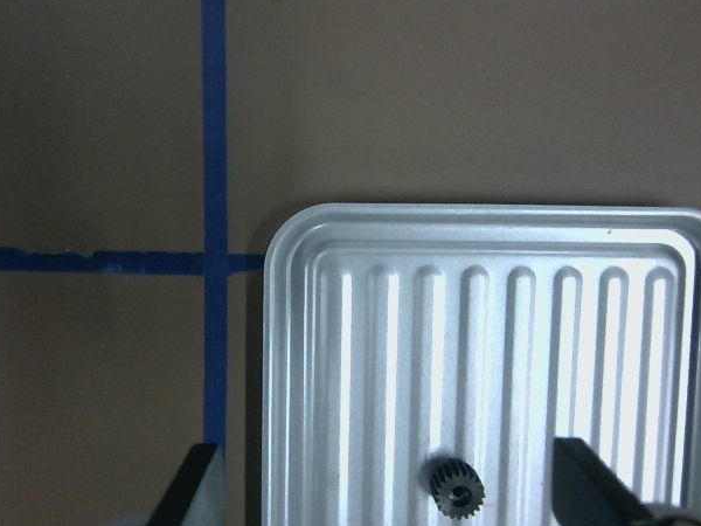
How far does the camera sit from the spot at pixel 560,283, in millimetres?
238 mm.
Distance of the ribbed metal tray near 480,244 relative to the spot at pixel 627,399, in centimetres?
9.6 cm.
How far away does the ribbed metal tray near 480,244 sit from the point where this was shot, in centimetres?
23.5 cm.
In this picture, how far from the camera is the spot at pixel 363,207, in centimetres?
22.4 cm.
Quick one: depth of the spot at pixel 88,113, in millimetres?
226 mm.
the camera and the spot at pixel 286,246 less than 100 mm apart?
No.
